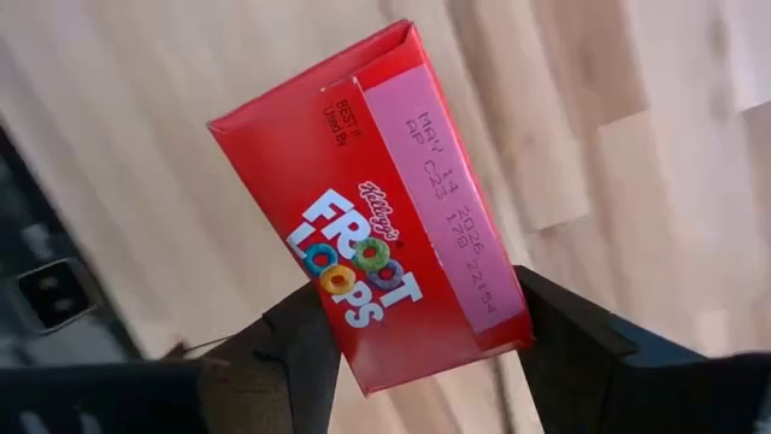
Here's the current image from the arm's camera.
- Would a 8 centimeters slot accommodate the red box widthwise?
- Yes
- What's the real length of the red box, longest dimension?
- About 6.7 centimeters
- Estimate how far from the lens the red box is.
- About 7.2 centimeters
